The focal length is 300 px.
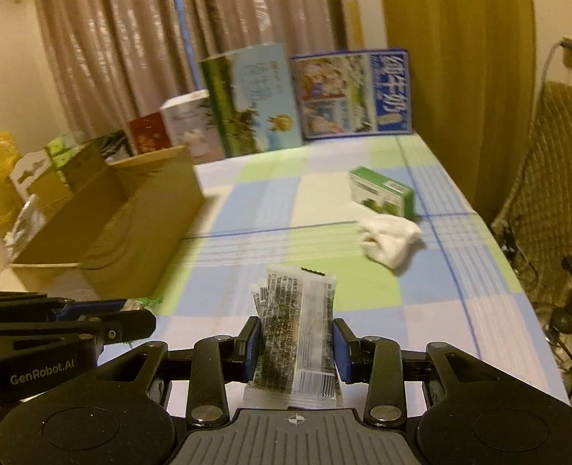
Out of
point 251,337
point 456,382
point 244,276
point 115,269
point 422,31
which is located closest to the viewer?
point 456,382

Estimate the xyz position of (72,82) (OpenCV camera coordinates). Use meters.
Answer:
(-1.447, -1.037, 1.501)

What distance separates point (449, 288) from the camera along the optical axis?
333mm

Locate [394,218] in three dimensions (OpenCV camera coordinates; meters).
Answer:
(0.153, -0.021, 0.412)

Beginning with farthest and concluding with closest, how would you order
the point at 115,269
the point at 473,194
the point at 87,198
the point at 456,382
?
the point at 473,194 → the point at 87,198 → the point at 115,269 → the point at 456,382

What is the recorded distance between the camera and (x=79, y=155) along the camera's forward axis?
119.5 cm

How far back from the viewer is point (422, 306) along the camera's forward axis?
1.058ft

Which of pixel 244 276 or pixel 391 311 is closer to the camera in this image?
pixel 391 311

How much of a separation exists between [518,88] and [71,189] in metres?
1.758

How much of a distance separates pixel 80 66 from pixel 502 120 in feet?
7.392

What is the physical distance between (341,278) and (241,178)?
0.388 meters

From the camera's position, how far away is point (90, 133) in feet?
5.700

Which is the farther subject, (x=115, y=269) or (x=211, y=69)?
(x=211, y=69)

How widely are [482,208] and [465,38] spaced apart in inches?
23.83

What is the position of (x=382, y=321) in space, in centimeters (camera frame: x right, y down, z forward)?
(10.8, 9.8, 31.9)

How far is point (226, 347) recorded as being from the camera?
3.81 inches

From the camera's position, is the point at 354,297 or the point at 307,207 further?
the point at 307,207

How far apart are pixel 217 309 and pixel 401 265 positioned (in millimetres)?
249

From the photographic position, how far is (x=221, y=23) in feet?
4.287

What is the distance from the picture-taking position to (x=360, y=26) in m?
0.922

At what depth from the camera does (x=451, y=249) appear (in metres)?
0.386

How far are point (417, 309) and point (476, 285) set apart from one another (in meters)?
0.091

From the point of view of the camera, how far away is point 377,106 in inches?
27.34
